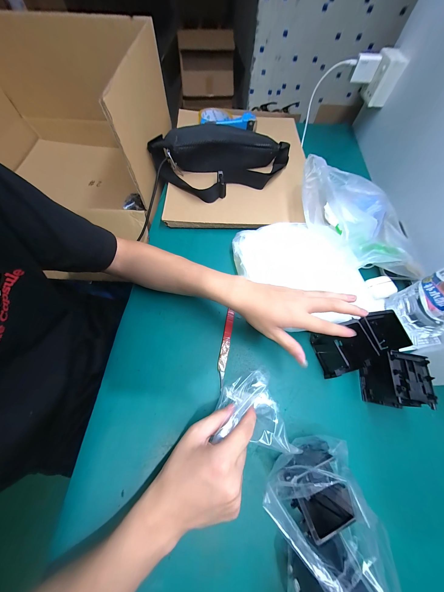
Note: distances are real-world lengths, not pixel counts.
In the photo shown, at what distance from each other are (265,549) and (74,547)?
229 mm

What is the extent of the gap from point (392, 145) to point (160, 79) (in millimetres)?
724

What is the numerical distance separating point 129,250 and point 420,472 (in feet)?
1.877

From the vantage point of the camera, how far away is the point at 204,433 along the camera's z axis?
23.2 centimetres

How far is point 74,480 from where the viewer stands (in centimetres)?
26.7

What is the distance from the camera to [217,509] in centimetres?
18.8

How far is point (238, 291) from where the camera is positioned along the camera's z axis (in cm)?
28.5

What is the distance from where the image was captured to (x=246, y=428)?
229 millimetres

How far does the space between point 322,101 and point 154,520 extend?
1.832 meters

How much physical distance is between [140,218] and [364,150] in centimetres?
74.1

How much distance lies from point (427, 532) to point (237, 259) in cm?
49.1

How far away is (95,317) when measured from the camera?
15.62 inches

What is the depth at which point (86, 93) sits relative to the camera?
0.550 metres

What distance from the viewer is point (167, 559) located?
0.246 metres

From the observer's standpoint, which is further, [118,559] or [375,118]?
[375,118]

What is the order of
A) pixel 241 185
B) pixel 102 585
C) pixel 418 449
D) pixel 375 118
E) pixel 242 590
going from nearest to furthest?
pixel 102 585
pixel 242 590
pixel 418 449
pixel 241 185
pixel 375 118

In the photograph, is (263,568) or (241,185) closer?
(263,568)

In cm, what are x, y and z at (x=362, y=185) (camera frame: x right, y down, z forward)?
(29.3, -22.9, 40.6)

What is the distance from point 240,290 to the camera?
0.285 metres

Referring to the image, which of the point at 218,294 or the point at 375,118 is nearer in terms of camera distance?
the point at 218,294

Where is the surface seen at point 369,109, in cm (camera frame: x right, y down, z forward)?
(41.7, -52.7, 55.2)

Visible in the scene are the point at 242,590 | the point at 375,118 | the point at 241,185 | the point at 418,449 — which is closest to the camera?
the point at 242,590

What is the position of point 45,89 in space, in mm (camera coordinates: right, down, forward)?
(-511, -599, 565)
